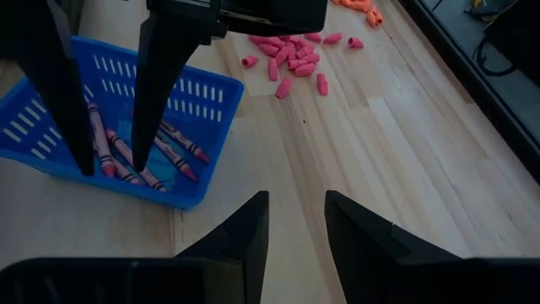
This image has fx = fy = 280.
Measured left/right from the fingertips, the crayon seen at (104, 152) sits 5.8 in to the left.
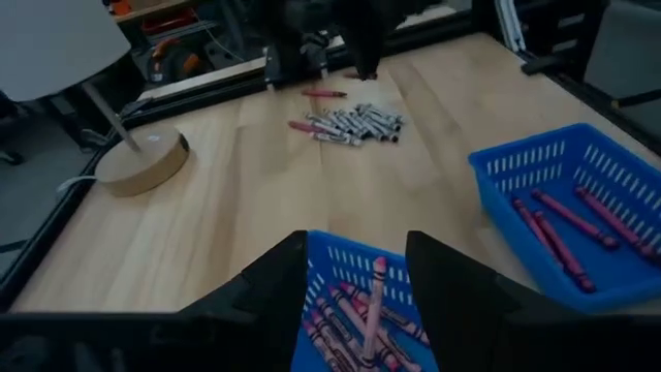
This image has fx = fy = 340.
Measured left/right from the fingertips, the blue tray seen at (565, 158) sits 8.3 in to the right.
